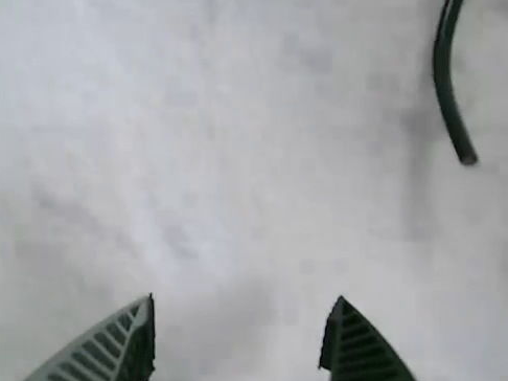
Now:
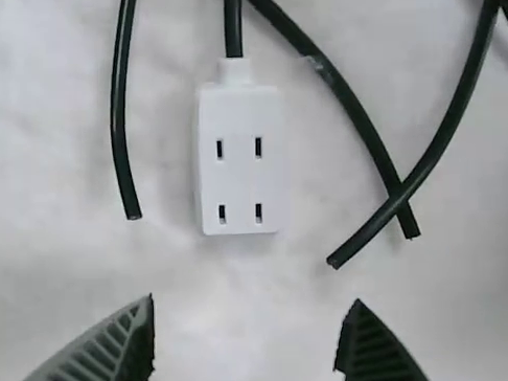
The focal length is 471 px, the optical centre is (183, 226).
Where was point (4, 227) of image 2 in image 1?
[238, 161]
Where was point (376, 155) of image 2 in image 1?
out of view
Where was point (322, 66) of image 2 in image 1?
out of view
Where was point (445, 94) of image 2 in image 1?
out of view
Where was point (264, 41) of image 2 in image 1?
out of view
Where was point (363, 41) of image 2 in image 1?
out of view
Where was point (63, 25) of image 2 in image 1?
out of view
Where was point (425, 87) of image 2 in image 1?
out of view
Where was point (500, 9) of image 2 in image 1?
out of view
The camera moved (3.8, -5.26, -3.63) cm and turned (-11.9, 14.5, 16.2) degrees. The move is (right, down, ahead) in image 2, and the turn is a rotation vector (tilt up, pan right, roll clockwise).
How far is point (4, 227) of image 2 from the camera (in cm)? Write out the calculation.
In image 1: (238, 161)
Lens distortion: small
Without the rotation = (238, 161) rotated by (11.9, -14.5, -16.2) degrees = (83, 60)
Parallax in y = 60 − 227 = -167 px
Pixels from centre = 60 − 226 = -166 px
Depth = (focal length × move down − pixels from centre × move ahead) ÷ parallax = (471 × (-5.26) − (-166) × (-3.63)) ÷ (-167) = (-2477.46 − 602.58) ÷ (-167) = -3080.04 ÷ (-167) = 18.4 cm
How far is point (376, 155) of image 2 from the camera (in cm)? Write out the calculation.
In image 1: out of view, so can't triangulate
Estimated depth ≈ 16.1 cm
